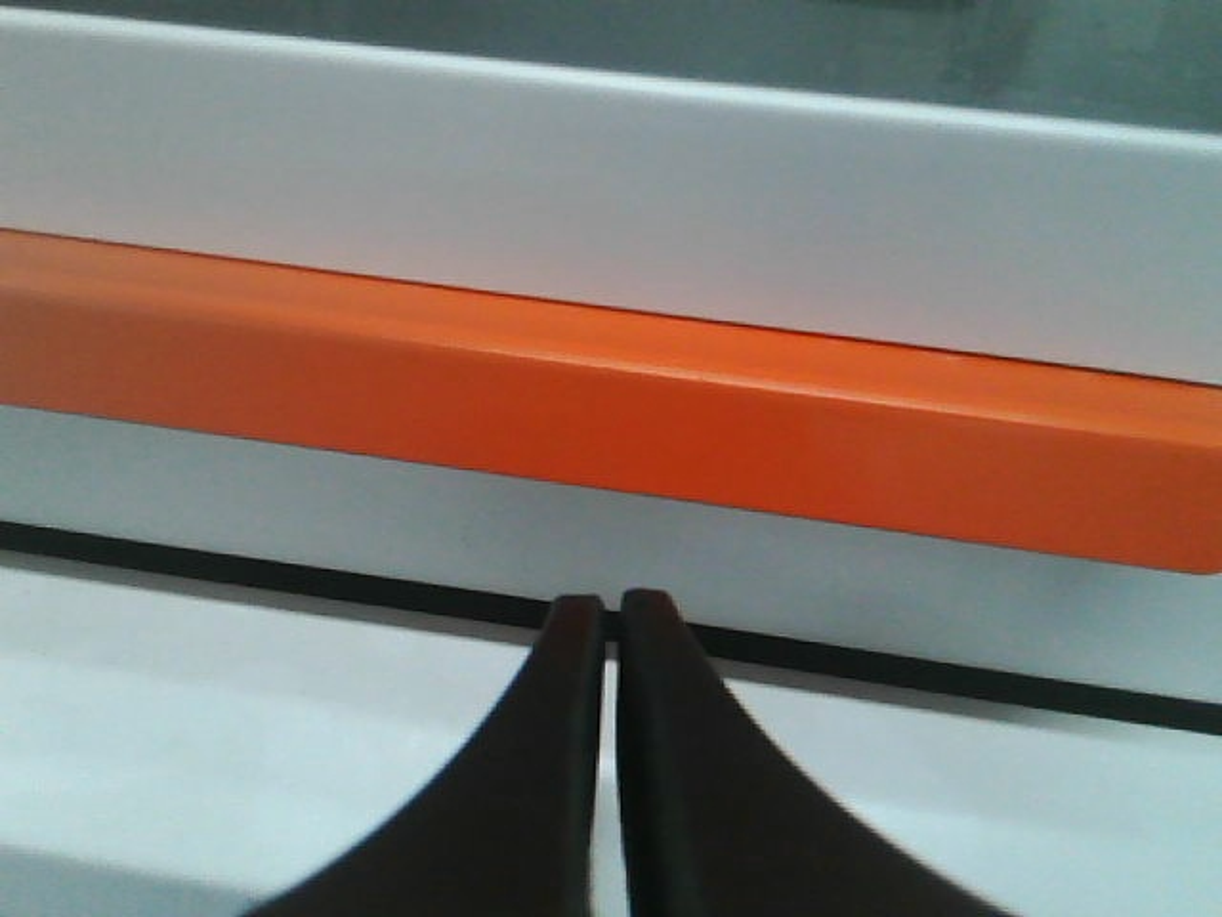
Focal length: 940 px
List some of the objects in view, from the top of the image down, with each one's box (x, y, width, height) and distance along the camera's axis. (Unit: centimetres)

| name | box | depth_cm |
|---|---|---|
| white panel | [0, 10, 1222, 374] | 14.7 |
| orange bar | [0, 231, 1222, 342] | 14.2 |
| white panel | [0, 407, 1222, 294] | 18.1 |
| black strip | [0, 522, 1222, 214] | 19.4 |
| white panel | [0, 556, 1222, 361] | 17.0 |

